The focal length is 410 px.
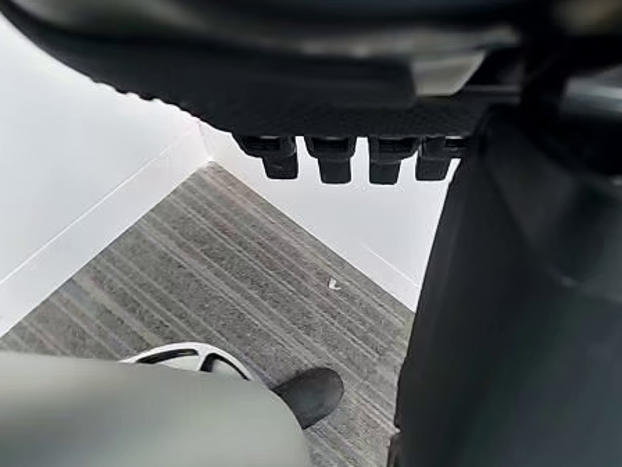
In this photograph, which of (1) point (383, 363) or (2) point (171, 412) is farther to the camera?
(1) point (383, 363)

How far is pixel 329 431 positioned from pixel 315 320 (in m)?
0.16

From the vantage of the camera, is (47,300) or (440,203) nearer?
(440,203)

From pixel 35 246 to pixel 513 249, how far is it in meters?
0.66

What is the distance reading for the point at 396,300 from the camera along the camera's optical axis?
67.3 cm

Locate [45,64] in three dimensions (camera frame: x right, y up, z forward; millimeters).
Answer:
(-260, 166, 445)

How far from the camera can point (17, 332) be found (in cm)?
63.9

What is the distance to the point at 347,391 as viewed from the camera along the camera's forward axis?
614mm

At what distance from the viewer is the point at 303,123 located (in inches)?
2.92

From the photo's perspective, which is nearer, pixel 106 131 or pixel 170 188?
pixel 106 131

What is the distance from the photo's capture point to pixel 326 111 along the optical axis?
68 millimetres

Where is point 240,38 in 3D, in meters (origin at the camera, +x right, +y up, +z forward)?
(-0.009, 0.026, 0.057)

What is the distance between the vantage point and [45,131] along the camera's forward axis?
19.30 inches

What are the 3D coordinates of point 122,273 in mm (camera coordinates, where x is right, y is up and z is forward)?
(-291, -62, 681)

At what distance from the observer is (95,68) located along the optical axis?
68mm

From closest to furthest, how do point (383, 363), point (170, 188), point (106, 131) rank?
point (106, 131)
point (383, 363)
point (170, 188)

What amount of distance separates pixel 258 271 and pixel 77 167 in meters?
0.28

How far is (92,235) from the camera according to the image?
65.5cm

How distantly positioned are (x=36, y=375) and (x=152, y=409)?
27 mm

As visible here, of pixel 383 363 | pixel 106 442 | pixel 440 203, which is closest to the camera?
pixel 106 442

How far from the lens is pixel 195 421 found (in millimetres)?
112

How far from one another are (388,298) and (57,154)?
489 millimetres

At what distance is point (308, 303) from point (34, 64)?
44.5 cm
